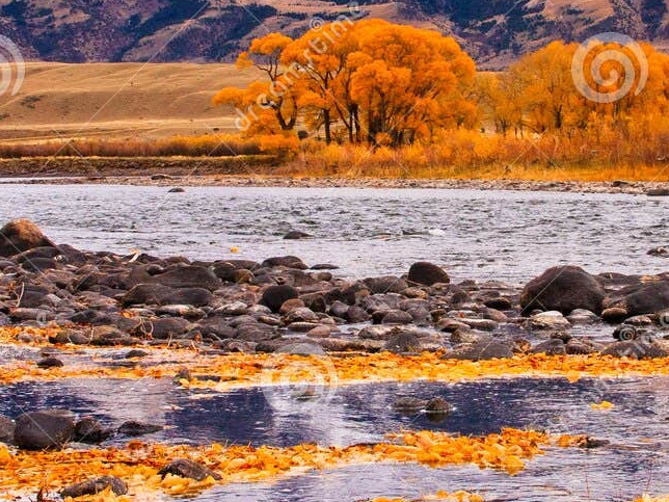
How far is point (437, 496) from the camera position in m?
11.4

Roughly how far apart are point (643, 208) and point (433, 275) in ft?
99.6

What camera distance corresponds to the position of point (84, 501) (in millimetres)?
11212

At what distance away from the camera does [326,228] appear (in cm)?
5142

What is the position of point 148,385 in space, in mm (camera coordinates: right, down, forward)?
(-2211, 1599, 17360)

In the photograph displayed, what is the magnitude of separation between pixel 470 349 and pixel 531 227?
2975cm

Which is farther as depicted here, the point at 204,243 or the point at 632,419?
the point at 204,243

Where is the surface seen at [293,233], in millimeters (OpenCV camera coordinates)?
(-1328, -580, 47403)

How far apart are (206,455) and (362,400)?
337cm

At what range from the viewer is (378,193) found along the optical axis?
255 ft

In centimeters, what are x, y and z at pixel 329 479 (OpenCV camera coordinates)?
(-3, 190, 1199)

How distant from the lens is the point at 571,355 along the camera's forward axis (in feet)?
61.7

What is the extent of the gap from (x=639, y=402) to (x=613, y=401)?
284 mm

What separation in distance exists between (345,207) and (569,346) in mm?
45782

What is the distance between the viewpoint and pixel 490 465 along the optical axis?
12379 millimetres

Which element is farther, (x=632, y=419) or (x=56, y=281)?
(x=56, y=281)

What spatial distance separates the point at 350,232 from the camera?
48.9m

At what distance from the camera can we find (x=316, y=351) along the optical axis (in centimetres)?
1956

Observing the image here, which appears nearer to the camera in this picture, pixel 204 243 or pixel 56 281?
pixel 56 281

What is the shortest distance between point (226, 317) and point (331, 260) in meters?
14.0

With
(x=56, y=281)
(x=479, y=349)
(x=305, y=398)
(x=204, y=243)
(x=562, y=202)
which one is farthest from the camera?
(x=562, y=202)

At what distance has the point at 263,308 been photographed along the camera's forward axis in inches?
955

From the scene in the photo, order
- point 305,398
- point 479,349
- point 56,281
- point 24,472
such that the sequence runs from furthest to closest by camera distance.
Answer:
point 56,281, point 479,349, point 305,398, point 24,472
